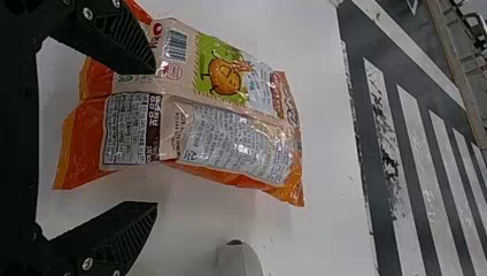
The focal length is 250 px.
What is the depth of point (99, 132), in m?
0.18
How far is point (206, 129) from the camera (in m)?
0.20
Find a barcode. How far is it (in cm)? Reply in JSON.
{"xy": [176, 38], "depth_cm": 21.1}
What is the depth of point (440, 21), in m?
5.98
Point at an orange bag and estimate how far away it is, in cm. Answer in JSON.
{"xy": [217, 135], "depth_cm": 20.4}
